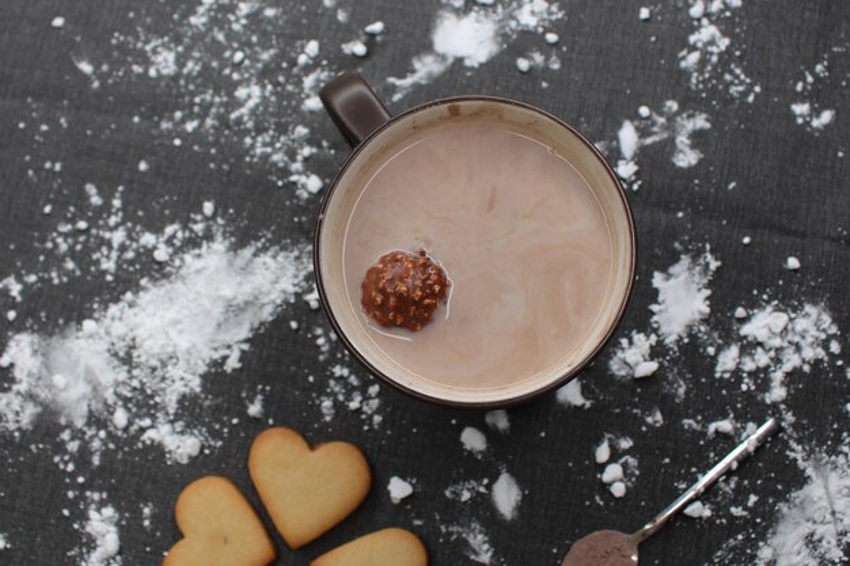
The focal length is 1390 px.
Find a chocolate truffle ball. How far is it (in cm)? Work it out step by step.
Position in the image: (403, 289)
Endpoints: (363, 304), (446, 274)
Size in the image = √((446 − 363)² + (304 − 274)²) = 88 px
Real size ≈ 2.8 cm
Distance = focal length × real size / size in the image = 1390 × 2.8 / 88 = 44.2 cm
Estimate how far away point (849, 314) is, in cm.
49.2
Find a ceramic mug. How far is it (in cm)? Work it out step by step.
Position in the image: (379, 152)
Endpoints: (322, 101), (604, 342)
Size in the image = √((604 − 322)² + (342 − 101)²) = 371 px
Real size ≈ 12.0 cm
Distance = focal length × real size / size in the image = 1390 × 12.0 / 371 = 45.0 cm
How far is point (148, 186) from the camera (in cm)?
50.9
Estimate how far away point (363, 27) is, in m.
0.513
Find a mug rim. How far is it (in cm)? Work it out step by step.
Position in the image: (456, 402)
Endpoints: (318, 215), (625, 307)
Size in the image = √((625 − 318)² + (307 − 215)²) = 320 px
Real size ≈ 10.0 cm
Distance = focal length × real size / size in the image = 1390 × 10.0 / 320 = 43.4 cm
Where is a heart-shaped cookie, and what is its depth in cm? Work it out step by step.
Position in the image: (307, 482)
Endpoints: (249, 458), (359, 504)
Size in the image = √((359 − 249)² + (504 − 458)²) = 119 px
Real size ≈ 4.2 cm
Distance = focal length × real size / size in the image = 1390 × 4.2 / 119 = 49.1 cm
